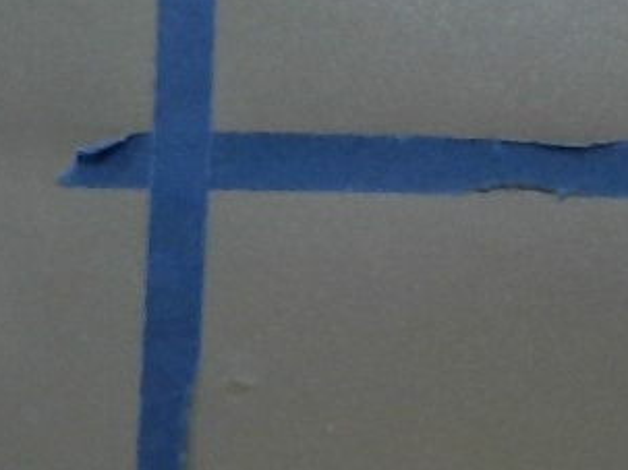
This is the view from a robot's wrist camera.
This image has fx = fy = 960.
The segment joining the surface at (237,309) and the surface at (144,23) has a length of 51 mm.
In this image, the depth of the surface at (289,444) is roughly 158 mm.
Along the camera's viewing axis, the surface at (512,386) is 155 mm out.
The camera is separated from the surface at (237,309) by 160 mm.
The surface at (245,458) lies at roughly 158 mm from the camera.
